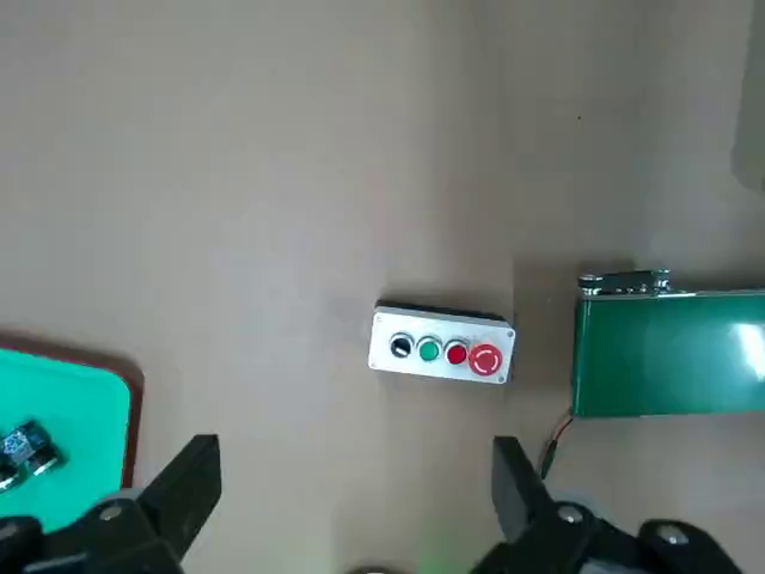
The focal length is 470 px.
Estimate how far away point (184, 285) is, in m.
0.606
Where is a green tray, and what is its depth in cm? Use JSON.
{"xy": [80, 403], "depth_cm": 63.0}
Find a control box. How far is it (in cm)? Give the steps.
Location: (432, 341)
Endpoints: (372, 334), (512, 351)
Span in pixels = sqrt((512 - 372)**2 + (351 - 334)**2) = 141 px
Physical span ~ 16.9 cm
Depth = focal length * physical span / span in pixels = 470 * 16.9 / 141 = 56.3 cm
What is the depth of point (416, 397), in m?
0.642
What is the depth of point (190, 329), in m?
0.619
